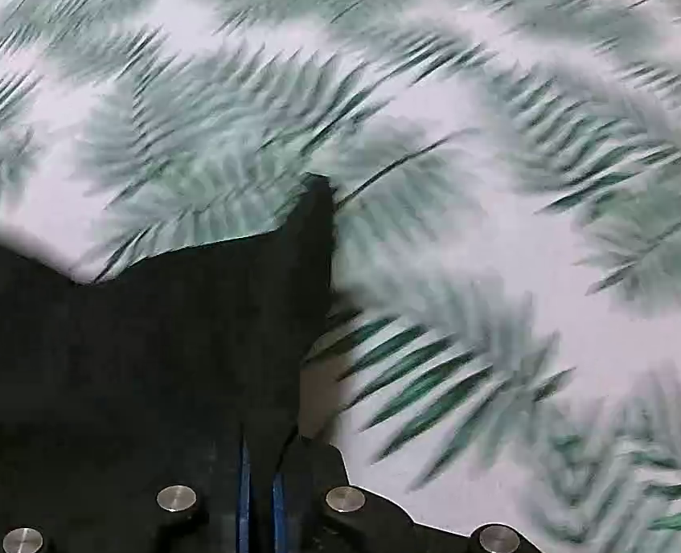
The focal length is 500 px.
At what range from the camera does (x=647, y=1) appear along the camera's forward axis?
38.4 cm

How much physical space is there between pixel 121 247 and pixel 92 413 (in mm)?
97

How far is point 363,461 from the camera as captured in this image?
16.9cm

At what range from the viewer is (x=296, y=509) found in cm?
7.8

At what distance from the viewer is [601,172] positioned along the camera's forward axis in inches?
10.28

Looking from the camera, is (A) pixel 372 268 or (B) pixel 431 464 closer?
(B) pixel 431 464

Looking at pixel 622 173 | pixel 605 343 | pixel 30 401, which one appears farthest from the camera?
pixel 622 173

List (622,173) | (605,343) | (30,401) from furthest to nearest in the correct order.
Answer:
(622,173), (605,343), (30,401)

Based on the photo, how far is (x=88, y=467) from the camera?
13.5 centimetres

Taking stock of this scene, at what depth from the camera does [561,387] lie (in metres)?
0.188

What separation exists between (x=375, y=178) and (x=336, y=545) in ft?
0.666

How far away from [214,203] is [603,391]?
200 mm

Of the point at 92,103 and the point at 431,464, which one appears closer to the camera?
the point at 431,464

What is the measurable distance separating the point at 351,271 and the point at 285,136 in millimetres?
99

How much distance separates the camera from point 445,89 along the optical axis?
301mm

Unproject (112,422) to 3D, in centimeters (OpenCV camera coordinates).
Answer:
(-7.2, 4.8, 14.5)

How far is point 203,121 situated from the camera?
0.278m

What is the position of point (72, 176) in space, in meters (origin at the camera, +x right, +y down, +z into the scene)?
(-0.150, -0.057, 0.250)

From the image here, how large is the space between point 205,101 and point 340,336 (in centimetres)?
18.1

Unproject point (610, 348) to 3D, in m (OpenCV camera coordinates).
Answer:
(0.121, 0.031, 0.198)

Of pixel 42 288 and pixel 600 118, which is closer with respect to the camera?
pixel 42 288

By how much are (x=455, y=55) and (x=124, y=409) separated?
0.311 metres

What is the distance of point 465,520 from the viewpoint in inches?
6.19
